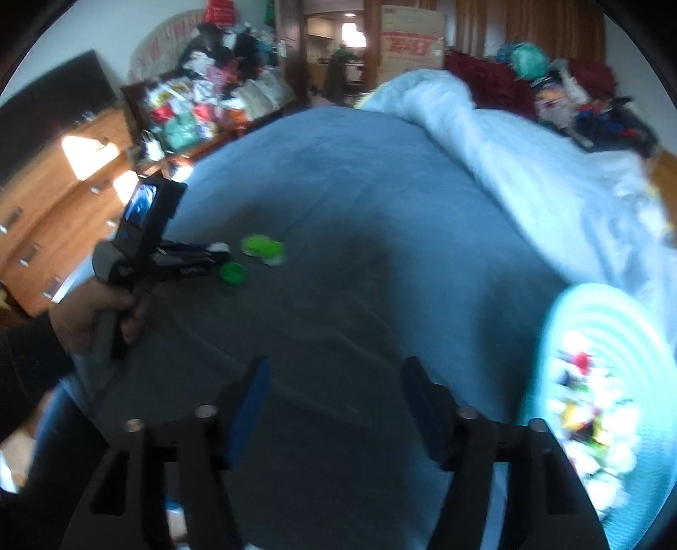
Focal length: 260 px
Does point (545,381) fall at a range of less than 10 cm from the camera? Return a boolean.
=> False
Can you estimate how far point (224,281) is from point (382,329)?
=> 20.7 cm.
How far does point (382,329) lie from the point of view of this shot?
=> 27.3 cm.
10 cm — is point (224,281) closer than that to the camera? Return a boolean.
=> False
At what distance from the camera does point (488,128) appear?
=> 64.1 cm.
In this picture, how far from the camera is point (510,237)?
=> 40.7 cm.
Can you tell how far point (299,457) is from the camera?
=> 18.9 cm.
